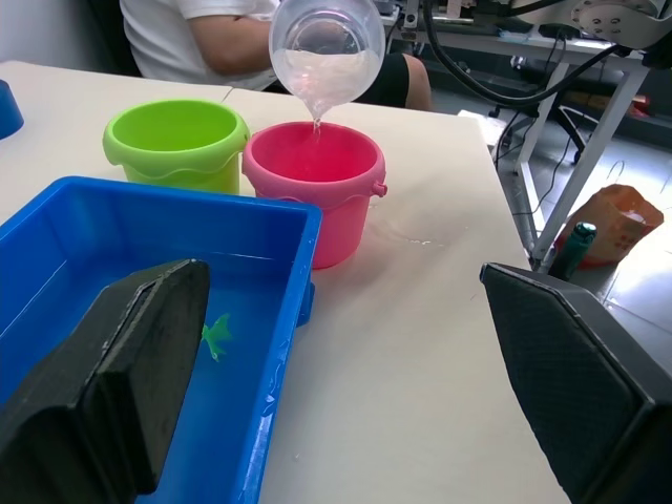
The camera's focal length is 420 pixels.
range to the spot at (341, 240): 13.0in
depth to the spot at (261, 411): 6.8in
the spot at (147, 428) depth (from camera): 2.4in
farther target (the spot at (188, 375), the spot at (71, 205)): The spot at (71, 205)
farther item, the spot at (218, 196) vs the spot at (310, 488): The spot at (218, 196)
